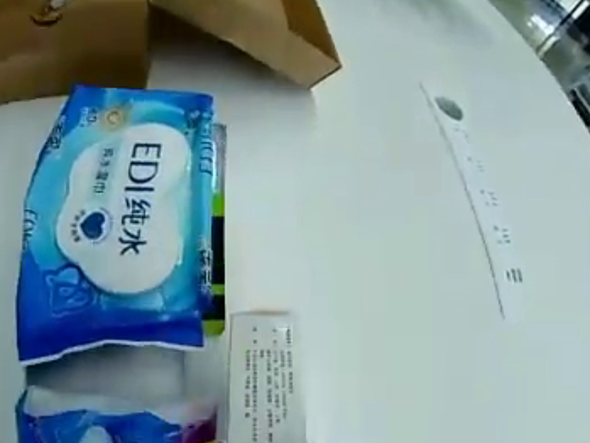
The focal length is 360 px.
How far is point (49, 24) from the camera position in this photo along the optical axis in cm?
18.4

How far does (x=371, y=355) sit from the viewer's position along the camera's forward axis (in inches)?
8.58

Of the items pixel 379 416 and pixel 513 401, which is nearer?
pixel 379 416

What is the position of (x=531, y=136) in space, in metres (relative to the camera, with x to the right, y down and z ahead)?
(0.371, -0.149, 0.465)

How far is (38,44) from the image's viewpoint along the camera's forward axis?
0.637 ft

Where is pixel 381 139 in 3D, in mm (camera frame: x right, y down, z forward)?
(80, -78, 321)

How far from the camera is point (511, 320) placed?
0.274 meters

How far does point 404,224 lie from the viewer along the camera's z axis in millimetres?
280

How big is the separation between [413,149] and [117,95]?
0.260 metres

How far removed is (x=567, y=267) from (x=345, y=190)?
12.31 inches

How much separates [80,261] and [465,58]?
2.008ft

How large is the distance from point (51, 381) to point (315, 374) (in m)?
0.158

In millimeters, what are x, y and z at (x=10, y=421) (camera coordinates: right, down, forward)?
(-161, 107, 130)

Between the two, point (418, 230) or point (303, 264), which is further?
point (418, 230)

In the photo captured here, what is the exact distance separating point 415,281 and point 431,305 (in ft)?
0.074

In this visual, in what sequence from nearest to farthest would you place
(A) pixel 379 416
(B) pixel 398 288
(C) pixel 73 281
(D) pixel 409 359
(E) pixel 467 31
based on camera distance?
(C) pixel 73 281 → (A) pixel 379 416 → (D) pixel 409 359 → (B) pixel 398 288 → (E) pixel 467 31

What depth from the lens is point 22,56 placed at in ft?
0.647

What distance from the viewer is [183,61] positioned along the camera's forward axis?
0.984 ft

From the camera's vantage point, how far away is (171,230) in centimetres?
18.2

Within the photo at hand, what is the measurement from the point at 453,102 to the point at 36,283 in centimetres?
46.4

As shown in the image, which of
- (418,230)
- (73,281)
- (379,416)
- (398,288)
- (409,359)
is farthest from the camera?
(418,230)

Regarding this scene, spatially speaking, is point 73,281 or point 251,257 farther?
point 251,257

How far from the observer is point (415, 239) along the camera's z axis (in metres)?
0.276
